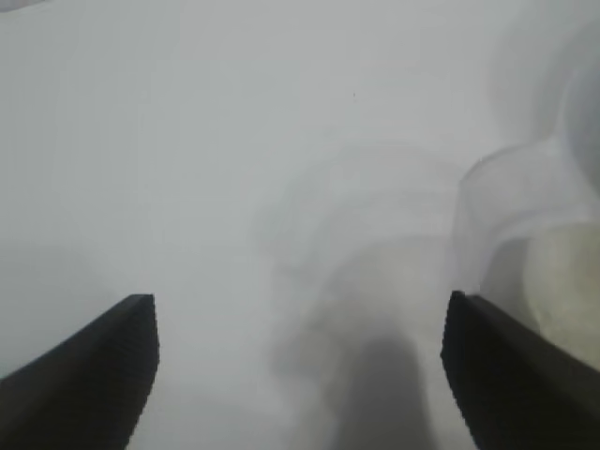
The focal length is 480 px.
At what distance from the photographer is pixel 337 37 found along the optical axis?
266 millimetres

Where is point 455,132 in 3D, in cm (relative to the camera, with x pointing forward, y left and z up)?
(21.1, -6.5, 3.5)

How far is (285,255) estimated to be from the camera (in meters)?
0.190

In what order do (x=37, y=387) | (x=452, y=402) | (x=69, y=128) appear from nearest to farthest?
(x=37, y=387)
(x=452, y=402)
(x=69, y=128)

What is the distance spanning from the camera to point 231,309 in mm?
181

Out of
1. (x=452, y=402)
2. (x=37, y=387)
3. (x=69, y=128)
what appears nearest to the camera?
(x=37, y=387)

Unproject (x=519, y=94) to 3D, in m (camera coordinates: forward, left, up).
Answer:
(0.217, -0.095, 0.053)

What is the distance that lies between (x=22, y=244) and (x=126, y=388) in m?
0.145

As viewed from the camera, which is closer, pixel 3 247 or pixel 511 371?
pixel 511 371

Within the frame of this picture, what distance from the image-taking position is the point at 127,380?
105mm

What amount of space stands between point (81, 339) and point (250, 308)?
0.288 ft

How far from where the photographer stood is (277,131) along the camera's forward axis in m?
0.231

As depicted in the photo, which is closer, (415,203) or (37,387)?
(37,387)

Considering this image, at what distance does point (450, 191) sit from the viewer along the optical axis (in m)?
0.194

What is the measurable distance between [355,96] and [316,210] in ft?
0.228

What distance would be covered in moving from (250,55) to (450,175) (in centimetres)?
13.5

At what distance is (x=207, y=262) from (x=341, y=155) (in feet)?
0.245

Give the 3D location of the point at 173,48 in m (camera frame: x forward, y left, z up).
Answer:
(0.286, 0.078, 0.097)

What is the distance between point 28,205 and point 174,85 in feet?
0.312

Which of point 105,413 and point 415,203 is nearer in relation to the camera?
point 105,413

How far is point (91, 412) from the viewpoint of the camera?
8.9 cm

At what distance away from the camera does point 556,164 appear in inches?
7.57

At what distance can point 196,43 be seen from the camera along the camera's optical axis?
0.935 ft
